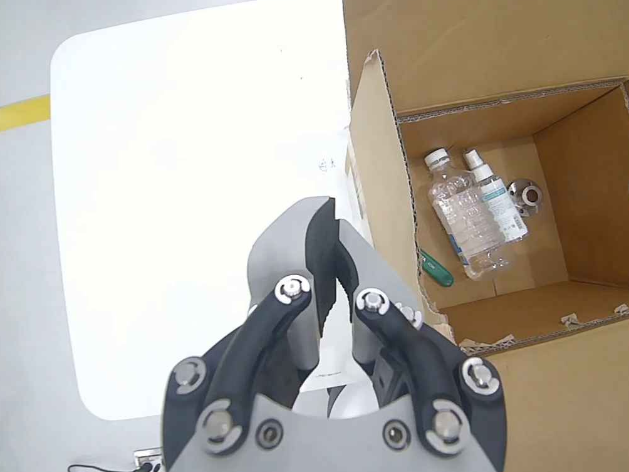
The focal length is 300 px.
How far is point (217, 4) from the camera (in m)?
1.093
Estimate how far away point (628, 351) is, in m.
0.257
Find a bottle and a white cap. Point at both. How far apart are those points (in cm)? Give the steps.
Bottle: pixel (470, 226), depth ≈ 38.9 cm
White cap: pixel (482, 171), depth ≈ 41.0 cm
Offset across the image ≈ 8.0 cm
Depth offset = 41.0 - 38.9 = 2.1 cm
Straight-line distance = √(offset across the image² + depth offset²) = √(8.0² + 2.1²) = 8.3 cm
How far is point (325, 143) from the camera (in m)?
0.447
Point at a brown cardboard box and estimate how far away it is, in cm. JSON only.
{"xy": [512, 54], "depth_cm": 25.6}
